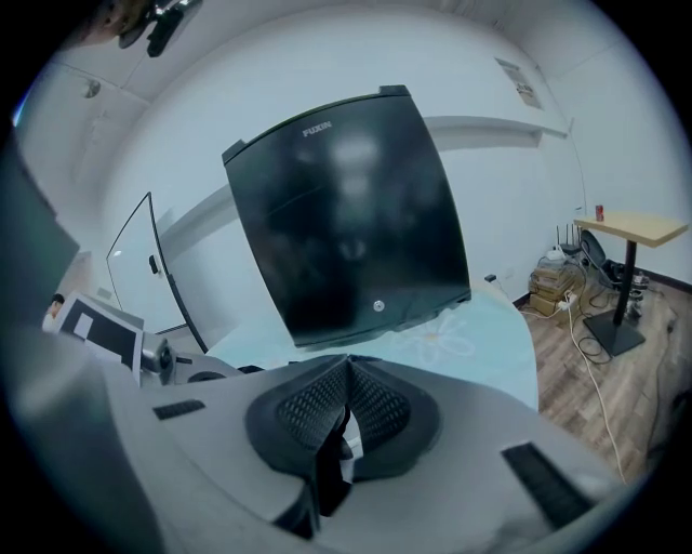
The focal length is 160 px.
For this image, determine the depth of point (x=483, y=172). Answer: Along the camera's viewing axis, point (x=483, y=172) is 79.9 cm out.
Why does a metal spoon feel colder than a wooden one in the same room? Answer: Metal conducts heat away from your hand faster than wood does, so it feels colder even at the same temperature.
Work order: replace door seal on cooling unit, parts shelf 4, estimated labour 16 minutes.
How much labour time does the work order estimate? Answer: The work order estimates 16 minutes of labour.
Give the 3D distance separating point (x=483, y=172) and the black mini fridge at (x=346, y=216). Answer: The direct distance between point (x=483, y=172) and the black mini fridge at (x=346, y=216) works out to 122.0 cm.
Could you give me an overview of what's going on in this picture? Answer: A wide, round fisheye view shows a gripper in front of a closed black FUXIN fridge, which sits on a light blue surface in a white-walled room. To the right, a table with a red can on it stands on a wood-look floor, with cables and assorted items nearby. A whiteboard with a dark frame is on the left.
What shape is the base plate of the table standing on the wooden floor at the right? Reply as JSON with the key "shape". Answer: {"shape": "square"}
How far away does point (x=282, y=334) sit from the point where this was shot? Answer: The scene depth at point (x=282, y=334) is 48.1 cm.
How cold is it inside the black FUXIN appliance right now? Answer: I can't tell the temperature inside it from a photo.
